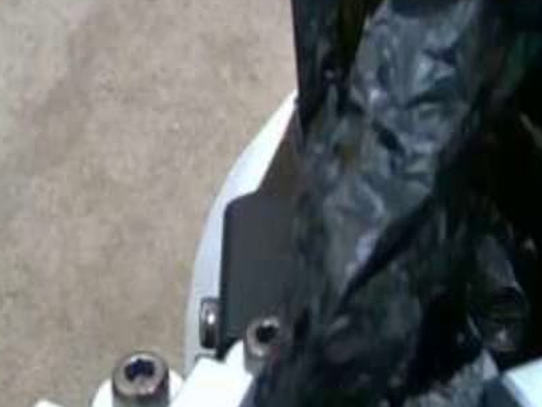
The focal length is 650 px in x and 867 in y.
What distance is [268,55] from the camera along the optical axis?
2.280ft

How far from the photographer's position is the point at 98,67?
2.087 feet

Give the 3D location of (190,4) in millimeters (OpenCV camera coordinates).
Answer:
(-88, -164, 718)

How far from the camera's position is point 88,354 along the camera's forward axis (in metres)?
0.467

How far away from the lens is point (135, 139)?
0.592 metres

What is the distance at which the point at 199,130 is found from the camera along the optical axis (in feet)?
2.012

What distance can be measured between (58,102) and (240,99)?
6.83 inches

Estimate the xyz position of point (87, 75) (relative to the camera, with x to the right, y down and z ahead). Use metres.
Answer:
(-0.176, -0.093, 0.627)

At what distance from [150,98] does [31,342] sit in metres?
0.226

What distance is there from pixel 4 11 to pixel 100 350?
32.7cm

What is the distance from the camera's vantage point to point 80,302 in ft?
1.603

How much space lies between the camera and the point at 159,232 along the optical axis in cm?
53.9

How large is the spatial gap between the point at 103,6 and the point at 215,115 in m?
0.168

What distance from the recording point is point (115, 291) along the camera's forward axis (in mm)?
500

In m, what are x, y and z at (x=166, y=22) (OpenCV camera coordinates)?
(-0.111, -0.145, 0.696)

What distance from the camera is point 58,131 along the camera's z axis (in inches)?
22.83
